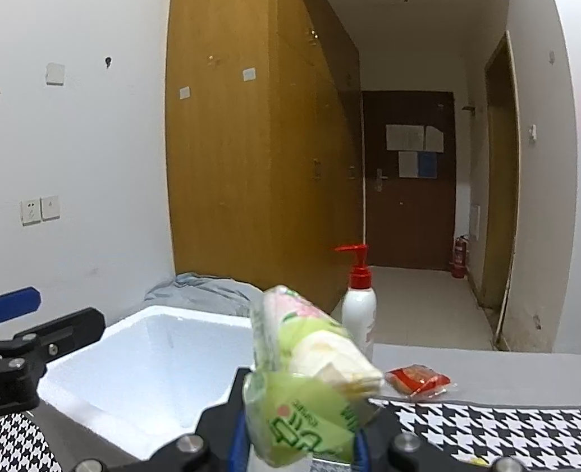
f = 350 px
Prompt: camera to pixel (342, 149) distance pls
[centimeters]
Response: In this image, the depth of pixel (342, 149) is roughly 281.3 cm.

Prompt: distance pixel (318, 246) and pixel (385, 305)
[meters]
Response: The distance separating pixel (318, 246) and pixel (385, 305) is roughly 0.946 m.

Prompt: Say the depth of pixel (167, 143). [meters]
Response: Seen from the camera, pixel (167, 143) lies at a depth of 1.675 m.

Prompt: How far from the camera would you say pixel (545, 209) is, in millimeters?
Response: From the lens, pixel (545, 209) is about 1293 mm away.

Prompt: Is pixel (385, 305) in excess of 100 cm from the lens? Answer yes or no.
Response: yes

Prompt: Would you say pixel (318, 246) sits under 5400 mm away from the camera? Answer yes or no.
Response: yes

